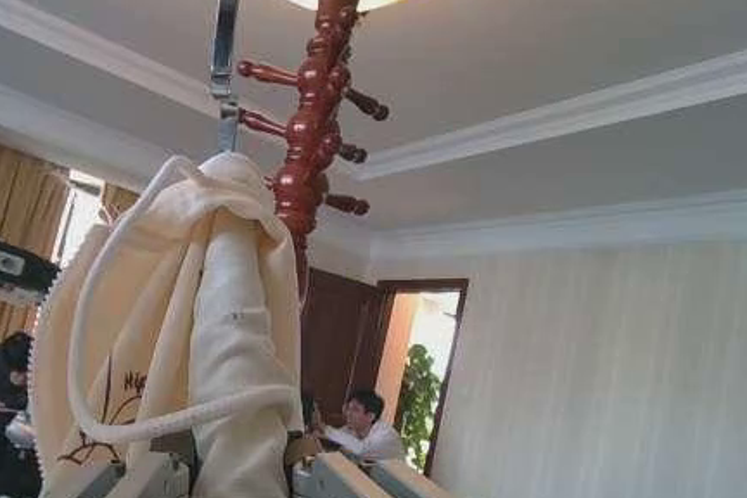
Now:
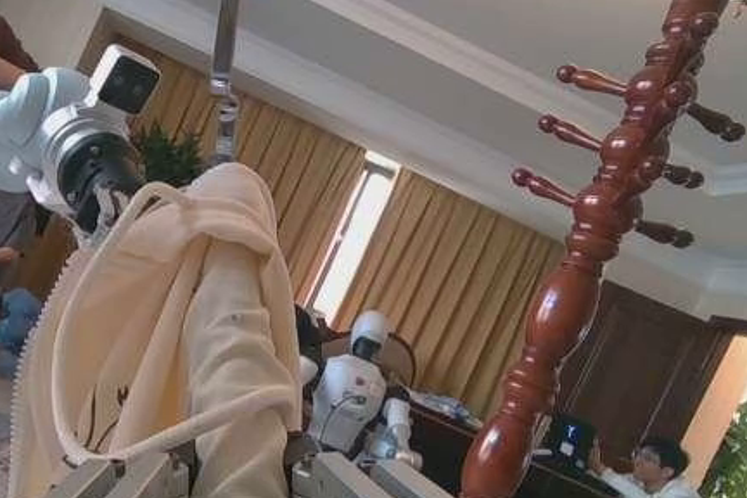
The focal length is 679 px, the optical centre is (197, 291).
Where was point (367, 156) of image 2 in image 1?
[71, 175]
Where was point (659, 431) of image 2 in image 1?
[358, 384]
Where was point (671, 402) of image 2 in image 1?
[362, 358]
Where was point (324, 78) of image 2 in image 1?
[15, 101]
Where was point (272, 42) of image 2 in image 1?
out of view
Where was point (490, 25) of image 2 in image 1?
[165, 41]
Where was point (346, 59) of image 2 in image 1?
[35, 80]
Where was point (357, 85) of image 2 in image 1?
[49, 106]
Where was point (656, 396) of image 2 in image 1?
[350, 356]
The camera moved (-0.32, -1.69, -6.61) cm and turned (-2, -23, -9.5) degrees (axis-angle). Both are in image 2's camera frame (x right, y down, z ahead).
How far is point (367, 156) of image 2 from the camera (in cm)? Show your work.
Match in image 1: (71, 175)
Lens distortion: small
Without the rotation = (71, 175) rotated by (2, 23, 9.5) degrees = (370, 152)
Disparity in y = 152 − 156 = -4 px, too small to triangulate
Estimated depth ≈ 544.2 cm
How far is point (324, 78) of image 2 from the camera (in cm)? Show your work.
Match in image 1: (15, 101)
Lens distortion: small
Without the rotation = (15, 101) rotated by (2, 23, 9.5) degrees = (326, 74)
Disparity in y = 74 − 78 = -4 px, too small to triangulate
Estimated depth ≈ 461.5 cm
